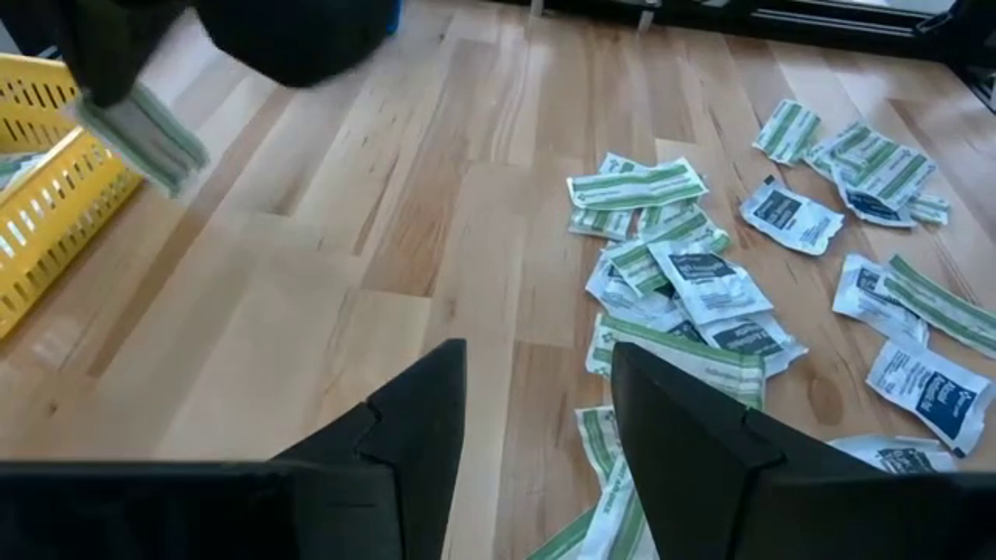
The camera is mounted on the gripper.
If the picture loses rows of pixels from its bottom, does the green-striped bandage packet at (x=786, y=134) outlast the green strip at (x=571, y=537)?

yes

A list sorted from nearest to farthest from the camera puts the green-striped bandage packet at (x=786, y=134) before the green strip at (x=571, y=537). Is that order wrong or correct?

wrong

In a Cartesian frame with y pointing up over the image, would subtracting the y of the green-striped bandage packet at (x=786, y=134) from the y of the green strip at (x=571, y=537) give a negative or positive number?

negative

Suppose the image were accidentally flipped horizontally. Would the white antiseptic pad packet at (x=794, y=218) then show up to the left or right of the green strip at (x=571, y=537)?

left

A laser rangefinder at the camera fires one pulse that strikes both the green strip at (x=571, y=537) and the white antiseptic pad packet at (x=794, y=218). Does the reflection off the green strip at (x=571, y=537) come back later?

no

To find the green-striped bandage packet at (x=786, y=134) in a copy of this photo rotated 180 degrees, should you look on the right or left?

left

